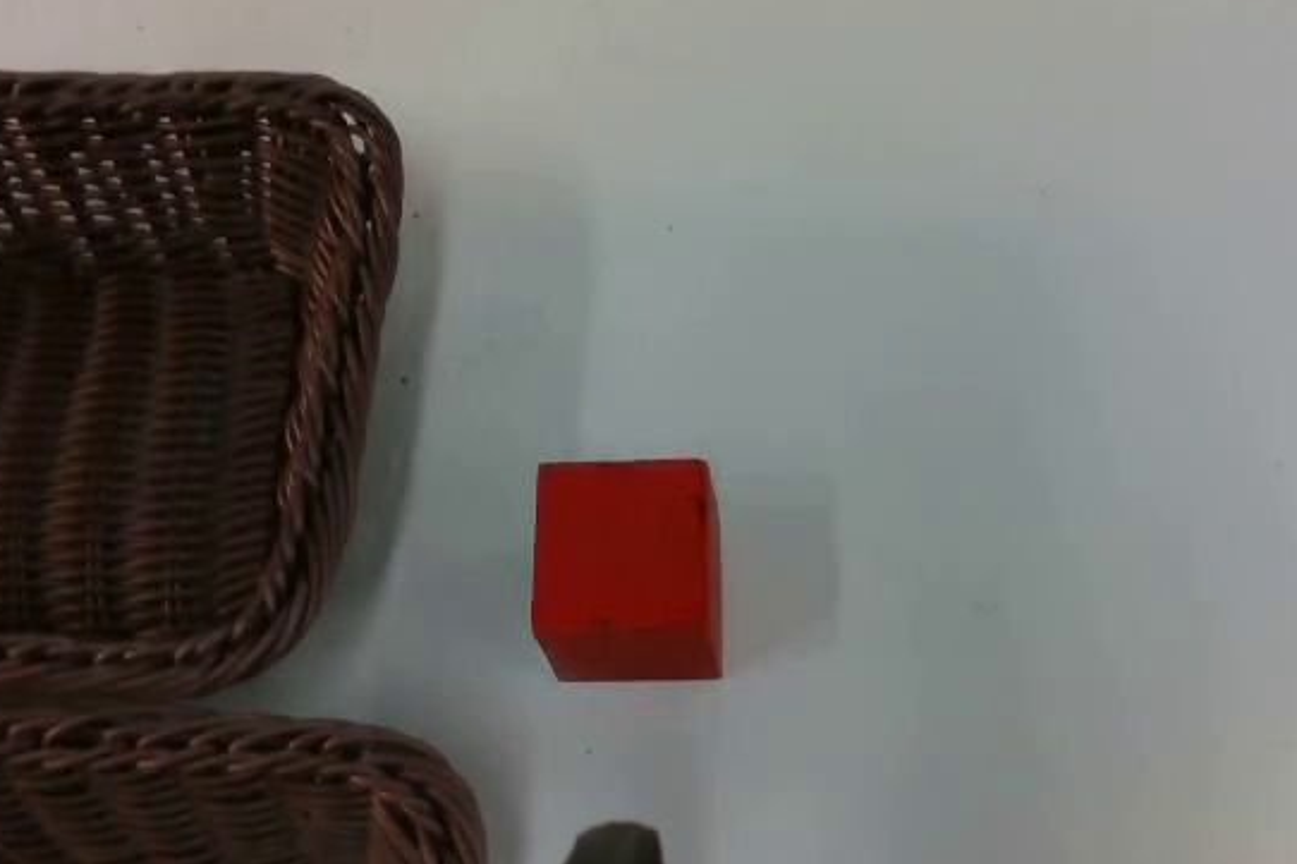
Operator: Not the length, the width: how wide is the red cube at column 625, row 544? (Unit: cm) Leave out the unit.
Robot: 4.9
